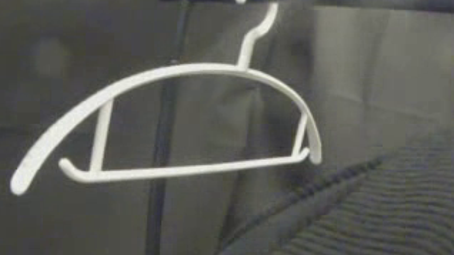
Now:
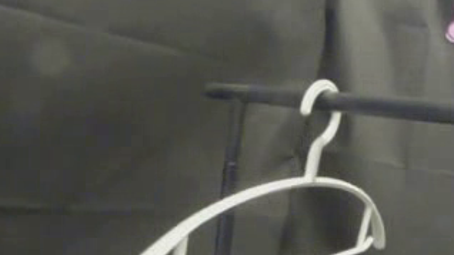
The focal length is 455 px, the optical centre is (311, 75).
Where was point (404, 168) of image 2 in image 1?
[363, 104]
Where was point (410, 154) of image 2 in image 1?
[370, 90]
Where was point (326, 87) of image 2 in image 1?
out of view
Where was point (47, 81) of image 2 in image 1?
[18, 1]
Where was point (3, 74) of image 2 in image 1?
out of view
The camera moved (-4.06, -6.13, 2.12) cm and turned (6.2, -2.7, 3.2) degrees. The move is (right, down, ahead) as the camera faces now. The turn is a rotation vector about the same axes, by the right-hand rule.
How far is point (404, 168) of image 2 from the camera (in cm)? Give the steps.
Same point in image 1: (363, 104)
Lens distortion: too large to triangulate
Depth: about 100.1 cm
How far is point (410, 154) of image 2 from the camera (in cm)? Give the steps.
Same point in image 1: (370, 90)
Lens distortion: too large to triangulate
Depth: about 100.7 cm
